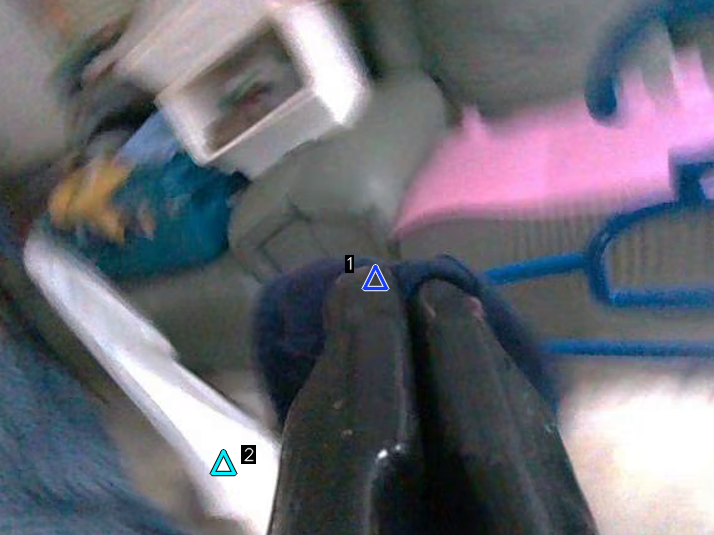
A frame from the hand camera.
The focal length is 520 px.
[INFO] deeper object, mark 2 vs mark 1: mark 2
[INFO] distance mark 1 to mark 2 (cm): 79.4
